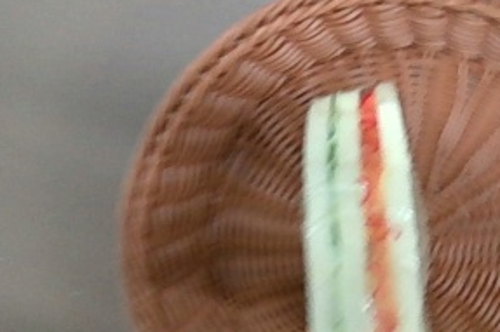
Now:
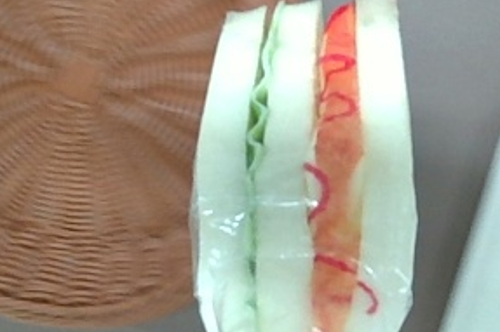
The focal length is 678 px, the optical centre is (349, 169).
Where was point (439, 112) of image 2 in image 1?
out of view
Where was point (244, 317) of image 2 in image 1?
moved
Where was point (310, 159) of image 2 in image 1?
out of view
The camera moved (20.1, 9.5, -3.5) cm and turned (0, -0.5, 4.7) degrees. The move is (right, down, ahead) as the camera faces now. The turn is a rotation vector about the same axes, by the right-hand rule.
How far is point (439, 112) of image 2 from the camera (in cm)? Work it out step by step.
Same point in image 1: out of view, so can't triangulate
Depth by eye ≈ 43.0 cm
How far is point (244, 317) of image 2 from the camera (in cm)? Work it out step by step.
Same point in image 1: it moved, so can't triangulate
Depth by eye ≈ 13.0 cm
